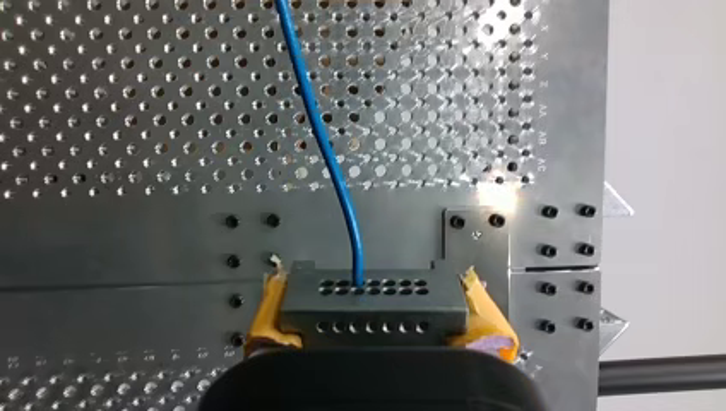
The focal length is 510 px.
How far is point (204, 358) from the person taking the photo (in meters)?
0.395

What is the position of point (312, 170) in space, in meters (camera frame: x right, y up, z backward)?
(-0.039, 0.037, -0.384)

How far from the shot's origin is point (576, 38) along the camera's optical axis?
0.385m

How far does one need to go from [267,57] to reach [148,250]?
168mm

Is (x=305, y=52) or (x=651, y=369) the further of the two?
(x=651, y=369)

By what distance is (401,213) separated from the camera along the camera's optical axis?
0.392 metres

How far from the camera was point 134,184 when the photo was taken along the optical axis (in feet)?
1.238

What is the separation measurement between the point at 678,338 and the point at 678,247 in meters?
0.085

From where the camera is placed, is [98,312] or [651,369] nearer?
[98,312]

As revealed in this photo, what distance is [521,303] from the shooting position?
40.5cm

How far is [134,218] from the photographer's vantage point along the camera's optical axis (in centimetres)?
38.0

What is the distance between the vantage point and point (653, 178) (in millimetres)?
425

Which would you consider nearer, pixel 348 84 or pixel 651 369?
pixel 348 84

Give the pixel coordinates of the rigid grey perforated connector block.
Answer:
(403, 309)

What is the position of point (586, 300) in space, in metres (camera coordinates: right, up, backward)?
(0.174, -0.063, -0.407)

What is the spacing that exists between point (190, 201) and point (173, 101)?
0.072m

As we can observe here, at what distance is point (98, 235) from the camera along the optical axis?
1.247 feet

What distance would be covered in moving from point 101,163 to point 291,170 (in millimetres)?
136
